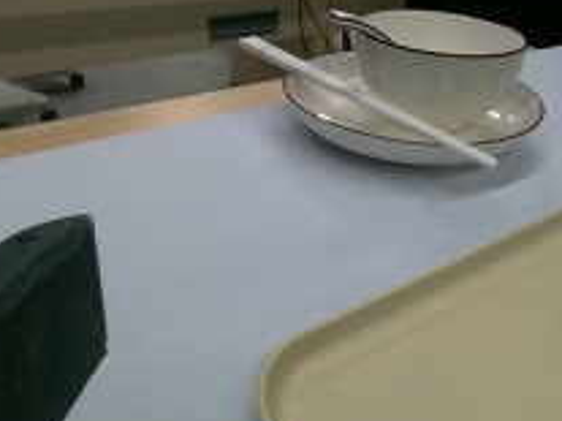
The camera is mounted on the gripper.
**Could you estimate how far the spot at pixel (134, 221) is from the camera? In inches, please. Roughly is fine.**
Depth: 12in.

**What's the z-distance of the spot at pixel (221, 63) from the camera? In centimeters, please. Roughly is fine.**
222cm.

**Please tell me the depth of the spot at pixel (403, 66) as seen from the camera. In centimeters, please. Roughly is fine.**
Maybe 35cm.

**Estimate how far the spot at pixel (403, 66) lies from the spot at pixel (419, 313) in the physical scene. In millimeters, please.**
approx 168mm

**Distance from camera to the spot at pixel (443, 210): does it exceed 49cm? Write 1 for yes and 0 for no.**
0

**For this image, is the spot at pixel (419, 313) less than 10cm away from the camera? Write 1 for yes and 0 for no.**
0

